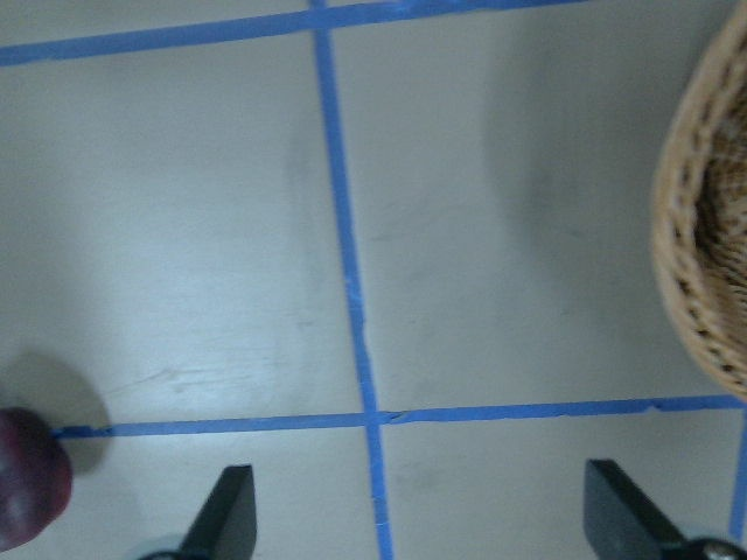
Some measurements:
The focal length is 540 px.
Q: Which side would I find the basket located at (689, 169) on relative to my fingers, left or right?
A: right
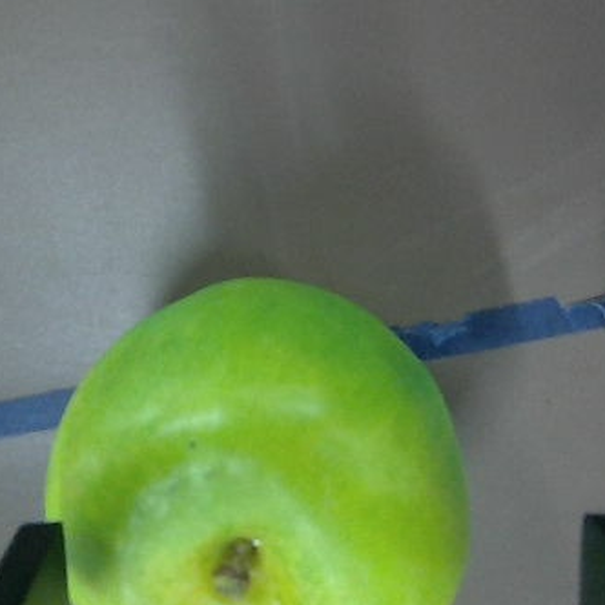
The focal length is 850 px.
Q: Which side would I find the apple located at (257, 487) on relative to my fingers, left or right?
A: left
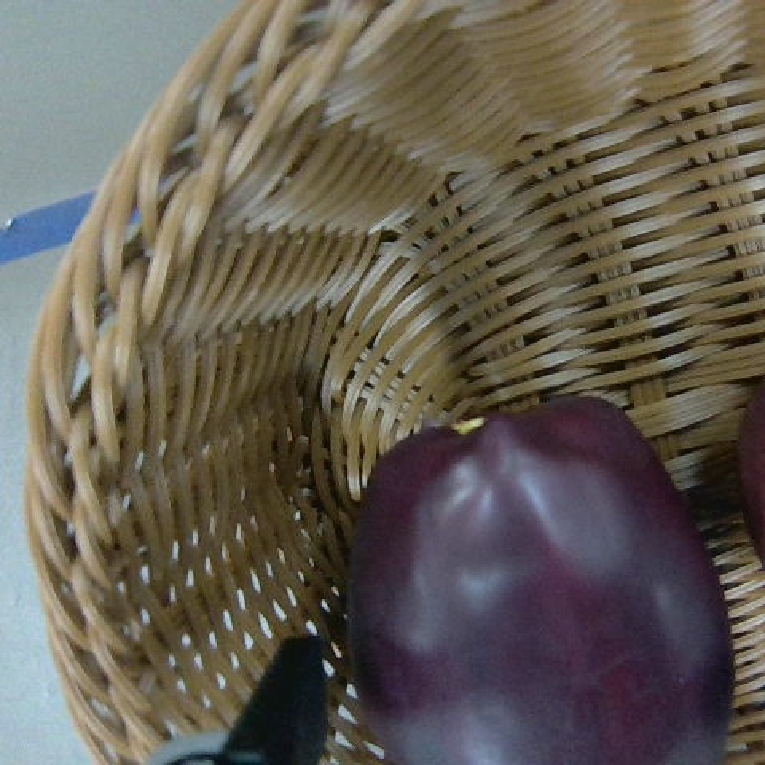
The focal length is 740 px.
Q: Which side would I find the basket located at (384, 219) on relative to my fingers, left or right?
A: left
